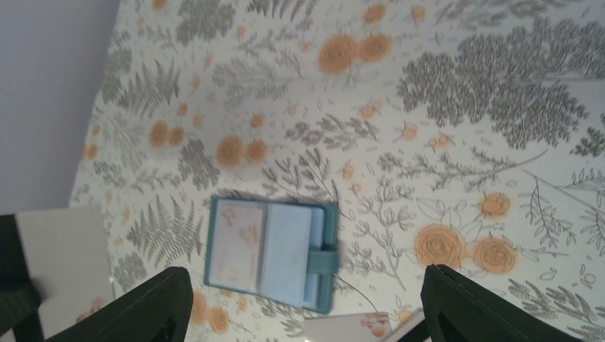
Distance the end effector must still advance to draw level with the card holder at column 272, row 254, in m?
0.177 metres along the approach axis.
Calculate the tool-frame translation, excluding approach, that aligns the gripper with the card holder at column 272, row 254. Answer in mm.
You'd move 39 millimetres to the left and 139 millimetres down.
